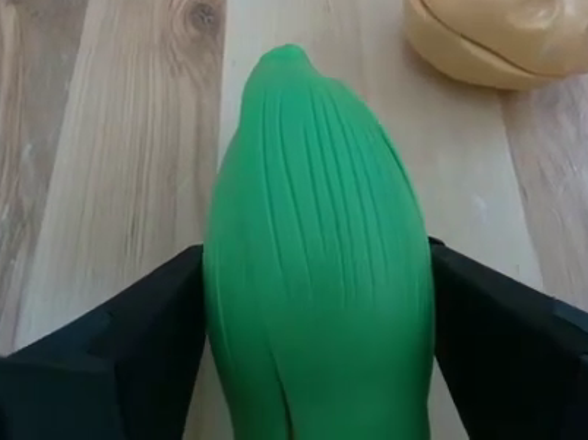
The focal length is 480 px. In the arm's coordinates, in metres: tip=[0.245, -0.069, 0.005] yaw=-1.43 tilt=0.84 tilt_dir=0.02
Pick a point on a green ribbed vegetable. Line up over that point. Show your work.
Green ribbed vegetable: at (315, 258)
Going straight down, the gripper lands at: (310, 264)
Gap right in the image ≈ -0.006 m
Gap up in the image ≈ -0.007 m
Image right, in the arm's axes = (cos(yaw), sin(yaw)) = (cos(-1.43), sin(-1.43)) = (0.140, -0.990)
Image up, in the arm's axes = (-sin(yaw), cos(yaw)) = (0.990, 0.140)
Move = gap right × image right + gap up × image up = -0.006 × (0.140, -0.990) + (-0.007) × (0.990, 0.140) = (-0.008, 0.005) m
Target = tip + move = (0.245, -0.069) + (-0.008, 0.005) = (0.237, -0.064) m
Distance to move = √((-0.008)² + 0.005²) = 0.009 m
Already lined up (within 0.02 m)? 0.009 < 0.02, so yes
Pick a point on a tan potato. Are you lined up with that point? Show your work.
Tan potato: at (509, 9)
Going straight down, the gripper lands at: (310, 264)
Gap right in the image ≈ 0.050 m
Gap up in the image ≈ 0.064 m
Image right, in the arm's axes = (cos(yaw), sin(yaw)) = (cos(-1.43), sin(-1.43)) = (0.140, -0.990)
Image up, in the arm's axes = (-sin(yaw), cos(yaw)) = (0.990, 0.140)
Move = gap right × image right + gap up × image up = 0.050 × (0.140, -0.990) + 0.064 × (0.990, 0.140) = (0.070, -0.041) m
Target = tip + move = (0.245, -0.069) + (0.070, -0.041) = (0.315, -0.110) m
Distance to move = √(0.070² + (-0.041)²) = 0.081 m
Lined up (within 0.02 m)? 0.081 ≥ 0.02, so no
